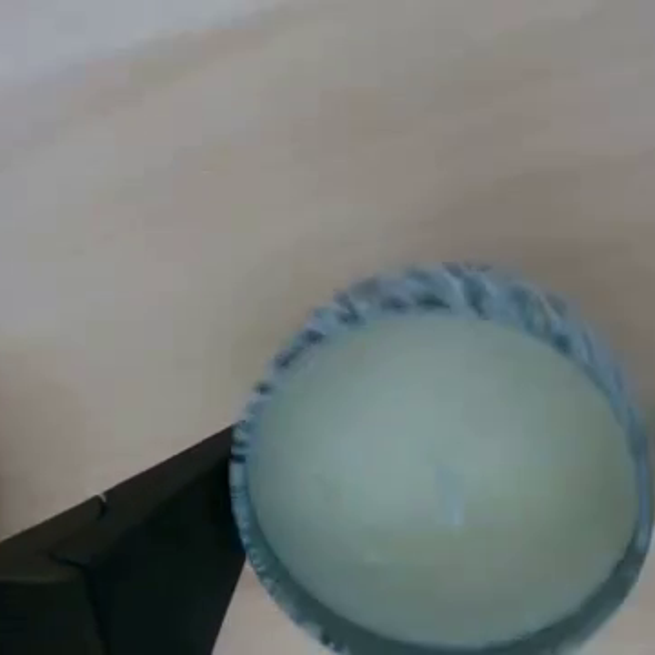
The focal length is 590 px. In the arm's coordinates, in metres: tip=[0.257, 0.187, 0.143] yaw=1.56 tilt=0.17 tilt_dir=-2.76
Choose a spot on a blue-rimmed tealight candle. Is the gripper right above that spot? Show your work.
Blue-rimmed tealight candle: at (441, 472)
Where the gripper would land: (464, 436)
Offset right in the image ≈ -0.004 m
Offset up in the image ≈ 0.005 m, after correcting for the viewing angle (in raw pixels, the point is below the landing spot)
Image right, in the arm's axes = (cos(yaw), sin(yaw)) = (cos(1.56), sin(1.56)) = (0.011, 1.000)
Image up, in the arm's axes = (-sin(yaw), cos(yaw)) = (-1.000, 0.011)
Move = offset right × image right + offset up × image up = -0.004 × (0.011, 1.000) + 0.005 × (-1.000, 0.011) = (-0.005, -0.004) m
Target = tip + move = (0.257, 0.187) + (-0.005, -0.004) = (0.252, 0.183) m
Distance to move = √((-0.005)² + (-0.004)²) = 0.006 m
Lined up (within 0.02 m)? 0.006 < 0.02, so yes
